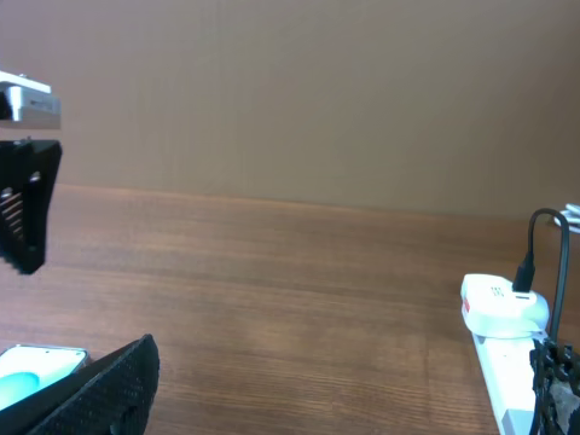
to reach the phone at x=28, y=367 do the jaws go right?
No
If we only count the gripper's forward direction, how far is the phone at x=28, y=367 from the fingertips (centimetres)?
15.3 cm
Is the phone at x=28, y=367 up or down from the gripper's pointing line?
Down
